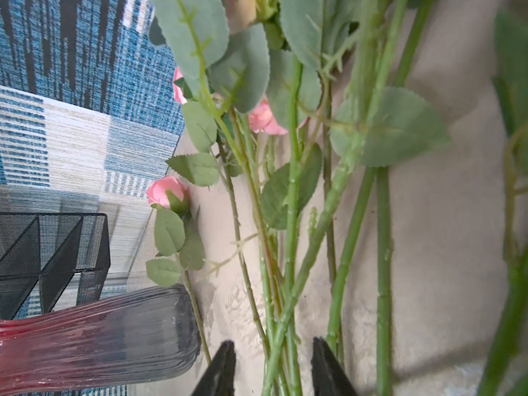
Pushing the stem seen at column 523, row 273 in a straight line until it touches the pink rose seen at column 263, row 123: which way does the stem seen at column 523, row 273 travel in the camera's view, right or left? left
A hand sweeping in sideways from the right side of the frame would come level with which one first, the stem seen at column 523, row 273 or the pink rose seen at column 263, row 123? the stem
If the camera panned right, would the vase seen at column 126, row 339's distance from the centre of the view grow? yes
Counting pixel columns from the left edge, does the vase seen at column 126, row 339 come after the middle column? no
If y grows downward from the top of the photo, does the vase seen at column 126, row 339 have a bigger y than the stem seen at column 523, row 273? yes
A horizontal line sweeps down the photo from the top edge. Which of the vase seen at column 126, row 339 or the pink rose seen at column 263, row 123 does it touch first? the pink rose
